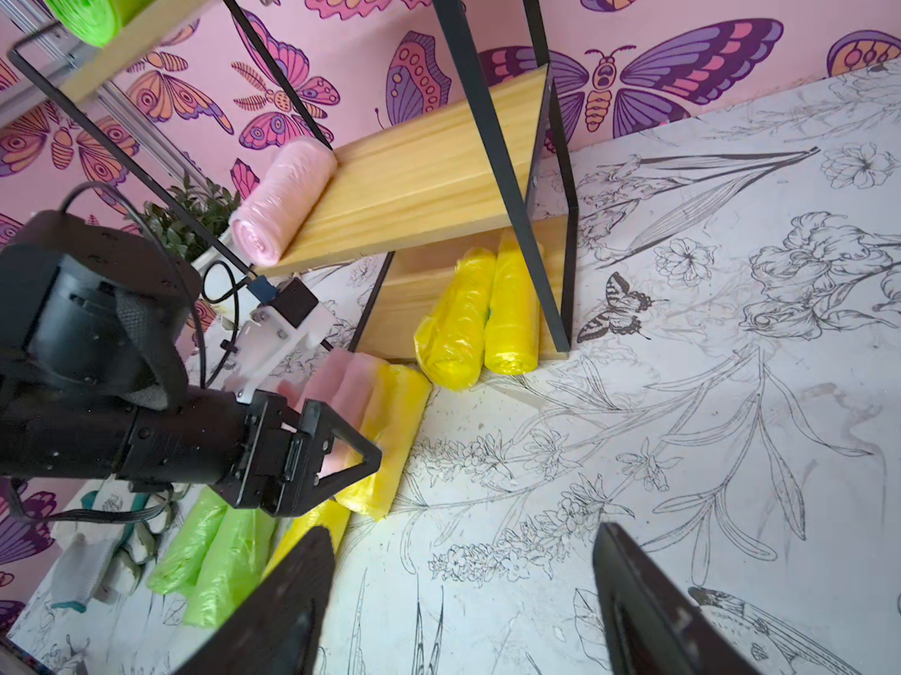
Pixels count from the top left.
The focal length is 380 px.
1. Before approaching the green roll at (83, 24), how far must I move horizontally and vertically to be lined up? Use a full sentence.
You point straight at the green roll at (83, 24) after moving 23.3 cm to the left and 14.1 cm up.
2. What forward distance along the gripper's pointing direction separates the fingertips from the yellow roll at (450, 329)? Use a full sentence.
The approach-axis offset between the TCP and the yellow roll at (450, 329) is 27.7 cm.
3. Forward gap along the approach axis between gripper tips and the green roll at (83, 24)? Use a full sentence.
The approach-axis offset between the TCP and the green roll at (83, 24) is 21.9 cm.
4. quick check: the yellow roll at (450, 329) left or right of the tool tip
Use a full sentence.
To bring the tool in line with the yellow roll at (450, 329), nudge it left.
